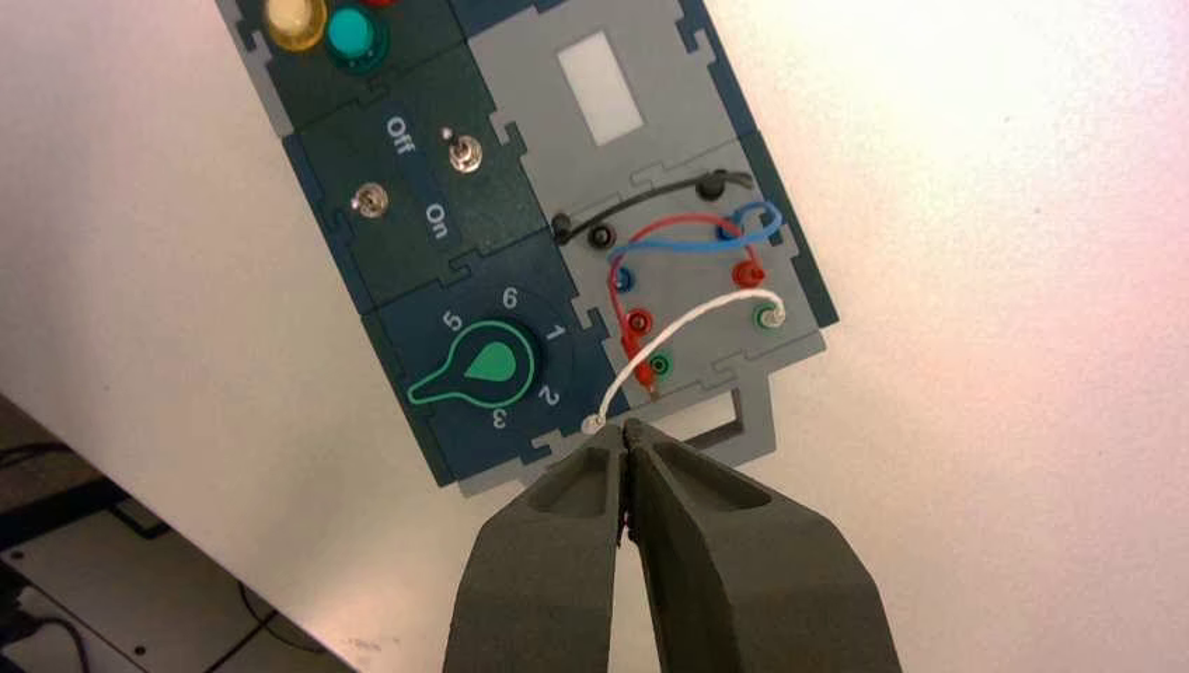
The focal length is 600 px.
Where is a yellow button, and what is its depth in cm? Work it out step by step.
Location: (299, 27)
Edges: (267, 25), (324, 25)
Span in the image = 324 − 267 = 57 px
Actual span ≈ 2.8 cm
Distance = focal length × actual span ÷ span in the image = 600 × 2.8 ÷ 57 = 29.5 cm
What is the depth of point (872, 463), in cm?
37.9
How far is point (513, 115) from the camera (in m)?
0.297
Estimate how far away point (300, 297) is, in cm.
41.1
